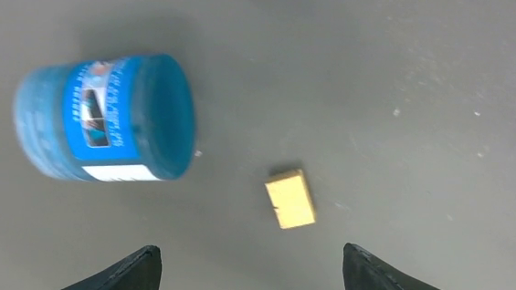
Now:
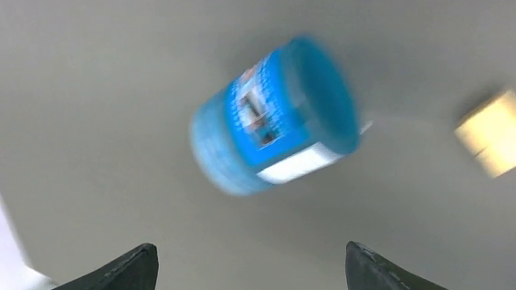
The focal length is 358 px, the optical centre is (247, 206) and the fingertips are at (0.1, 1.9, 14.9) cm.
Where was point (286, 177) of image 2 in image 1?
[111, 178]
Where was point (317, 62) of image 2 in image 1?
[174, 82]
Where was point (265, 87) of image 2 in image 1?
[113, 92]
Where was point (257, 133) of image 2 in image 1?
[91, 132]
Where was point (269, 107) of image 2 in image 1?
[108, 116]
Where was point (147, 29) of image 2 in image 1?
out of view
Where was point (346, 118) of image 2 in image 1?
[185, 140]
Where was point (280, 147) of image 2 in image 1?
[111, 154]
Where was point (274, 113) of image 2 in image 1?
[111, 124]
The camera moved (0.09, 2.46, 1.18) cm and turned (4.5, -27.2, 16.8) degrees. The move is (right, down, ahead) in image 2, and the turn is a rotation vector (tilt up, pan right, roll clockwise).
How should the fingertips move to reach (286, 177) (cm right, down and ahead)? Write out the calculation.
Match in image 1: (111, 178)
Lens distortion: small
Corrected for the turn = (111, 178) rotated by (-4.5, 27.2, -16.8) degrees = (287, 221)
Disparity in y = 221 - 177 = 44 px
Pixels from centre = 221 - 206 = 15 px
Depth = (focal length * move down - pixels from centre * move ahead) / disparity = (358 * 2.46 - 15 * 1.18) / 44 = (880.68 - 17.7) / 44 = 862.98 / 44 = 19.6 cm
Right of the camera = (x - centre x) * depth / focal length = (286 - 247) * 19.6 / 358 = 2.1 cm
Down from the camera = (y - centre y) * depth / focal length = (177 - 206) * 19.6 / 358 = -1.6 cm
Offset = (right, down, depth) - fingertips = (2.1, -1.6, 19.6) - (0.1, 1.9, 14.9) = (2.0, -3.5, 4.7) cm
Would closing now pinch that exact spot? no
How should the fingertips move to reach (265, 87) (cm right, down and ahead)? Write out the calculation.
Match in image 1: (113, 92)
Lens distortion: small
Corrected for the turn = (113, 92) rotated by (-4.5, 27.2, -16.8) degrees = (267, 145)
Disparity in y = 145 - 87 = 58 px
Pixels from centre = 145 - 206 = -61 px
Depth = (focal length * move down - pixels from centre * move ahead) / disparity = (358 * 2.46 - (-61) * 1.18) / 58 = (880.68 - (-71.98)) / 58 = 952.66 / 58 = 16.4 cm
Right of the camera = (x - centre x) * depth / focal length = (265 - 247) * 16.4 / 358 = 0.8 cm
Down from the camera = (y - centre y) * depth / focal length = (87 - 206) * 16.4 / 358 = -5.5 cm
Offset = (right, down, depth) - fingertips = (0.8, -5.5, 16.4) - (0.1, 1.9, 14.9) = (0.7, -7.4, 1.5) cm
Would closing now pinch that exact spot? no
